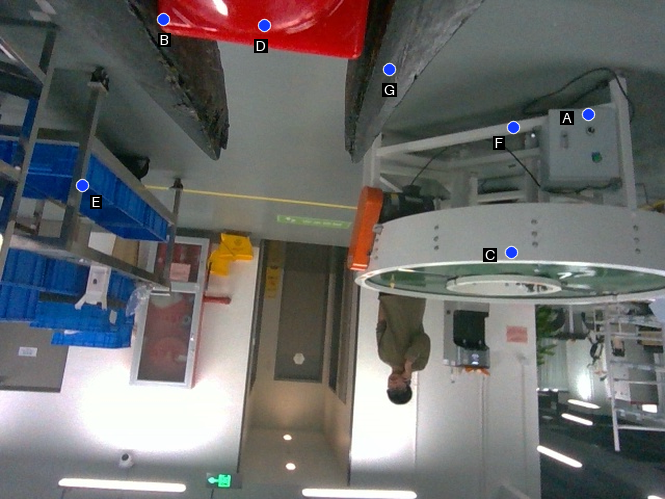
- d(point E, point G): 7 ft
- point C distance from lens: 5 ft
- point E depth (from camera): 6 ft
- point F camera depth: 6 ft
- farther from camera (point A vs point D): point A
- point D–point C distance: 6 ft
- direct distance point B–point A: 7 ft
